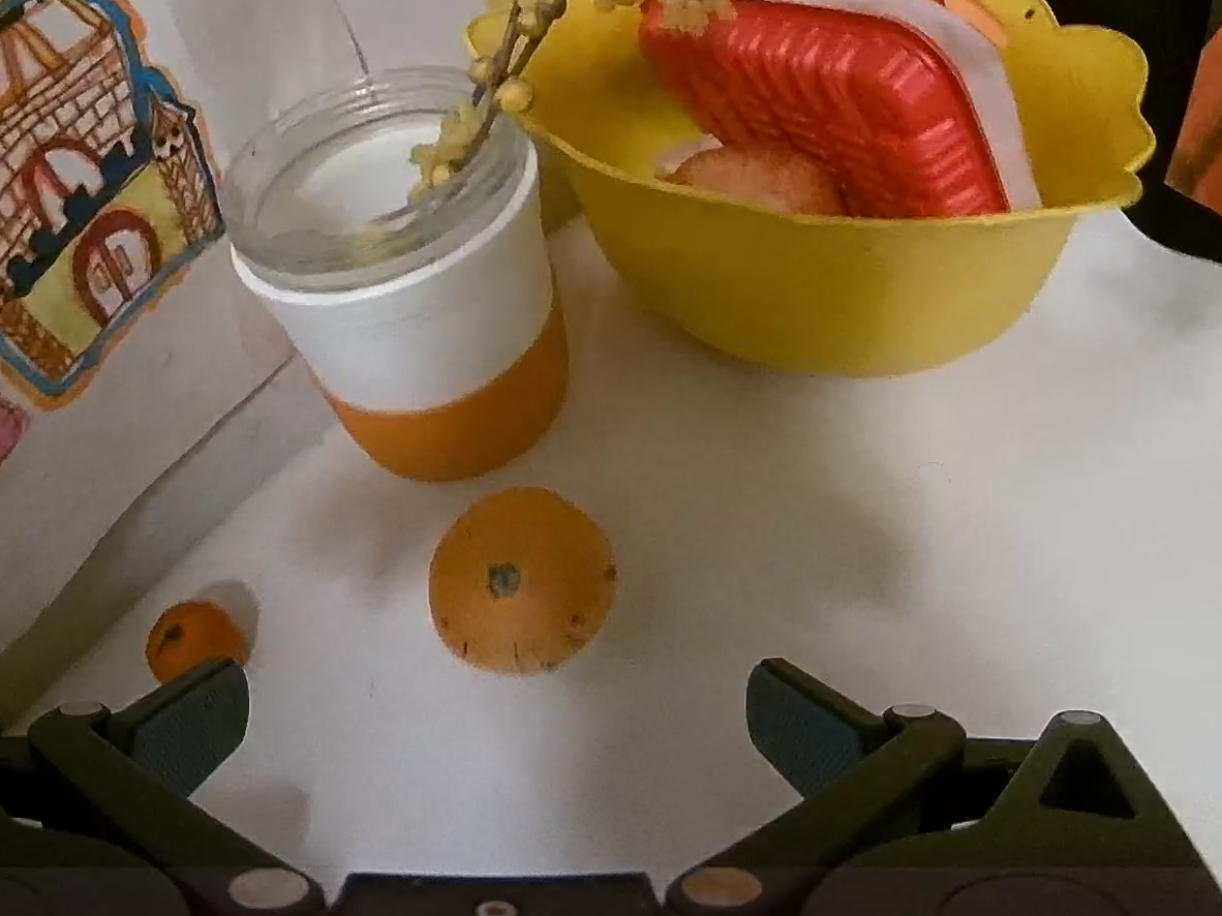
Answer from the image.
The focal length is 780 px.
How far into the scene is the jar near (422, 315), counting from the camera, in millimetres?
Roughly 179 mm
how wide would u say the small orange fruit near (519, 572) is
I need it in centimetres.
Roughly 4.4 cm
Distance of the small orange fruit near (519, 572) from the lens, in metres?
Roughly 0.181 m
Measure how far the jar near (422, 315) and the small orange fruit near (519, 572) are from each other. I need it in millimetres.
Roughly 65 mm
